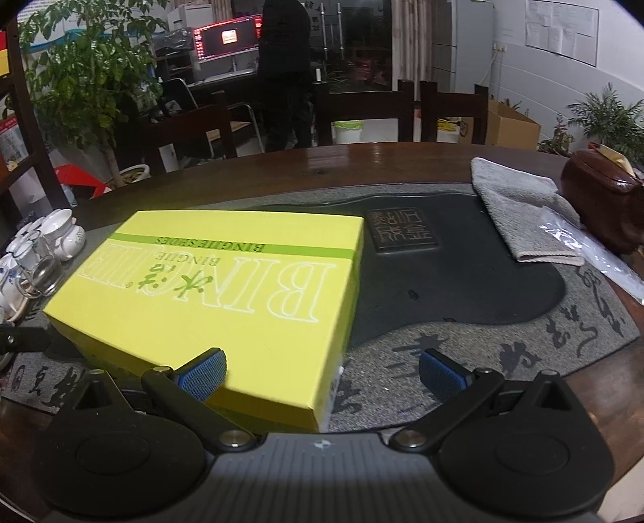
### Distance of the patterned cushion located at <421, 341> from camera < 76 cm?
I can't see the patterned cushion here.

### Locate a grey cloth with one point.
<519, 205>

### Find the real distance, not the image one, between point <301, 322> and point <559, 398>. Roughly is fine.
15 cm.

